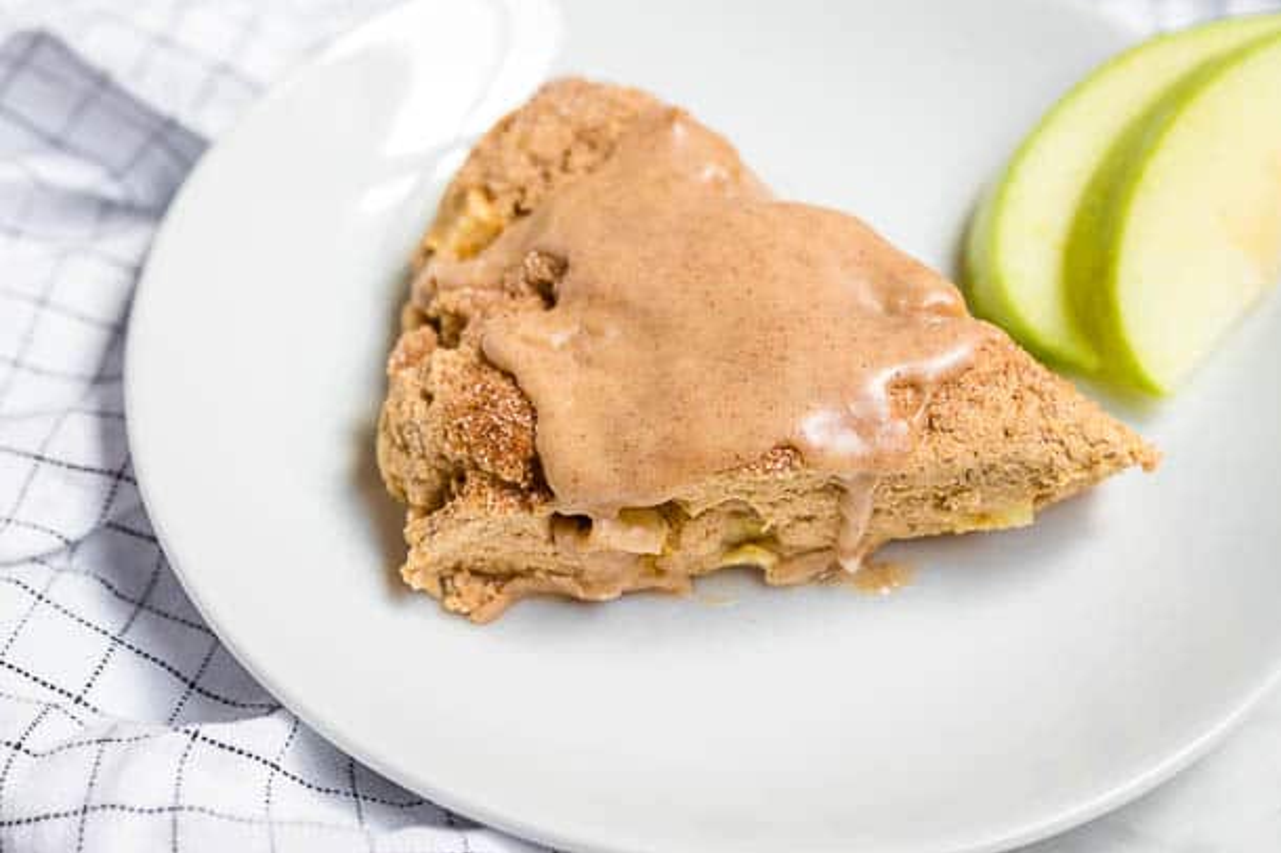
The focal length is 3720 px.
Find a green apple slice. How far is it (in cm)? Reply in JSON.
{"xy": [1061, 179], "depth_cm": 52.8}
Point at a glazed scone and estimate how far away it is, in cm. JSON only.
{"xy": [691, 375], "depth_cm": 47.9}
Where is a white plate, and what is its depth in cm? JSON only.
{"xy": [744, 658], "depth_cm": 48.0}
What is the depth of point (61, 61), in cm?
56.2
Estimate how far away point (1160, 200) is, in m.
0.51
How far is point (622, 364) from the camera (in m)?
0.48
